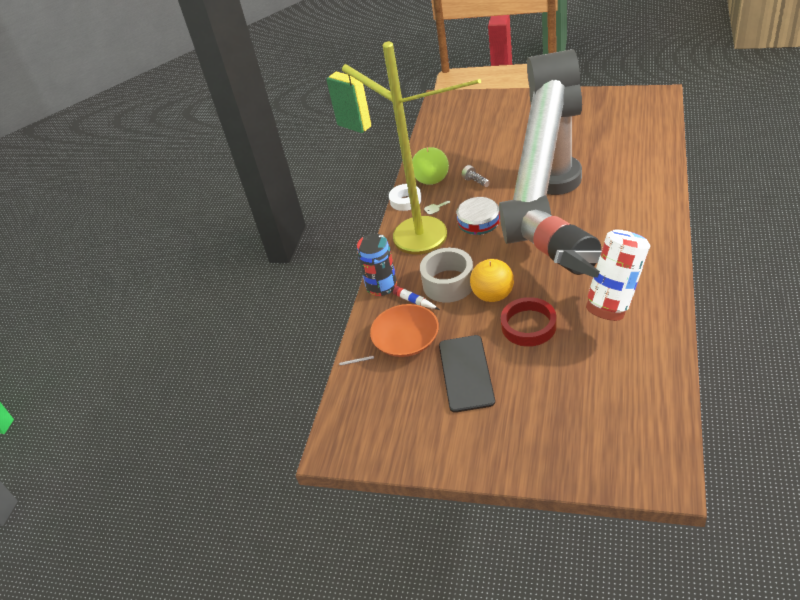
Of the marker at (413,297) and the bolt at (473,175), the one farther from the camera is the bolt.
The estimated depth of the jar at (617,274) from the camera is 128 centimetres.
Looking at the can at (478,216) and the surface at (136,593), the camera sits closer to the can at (478,216).
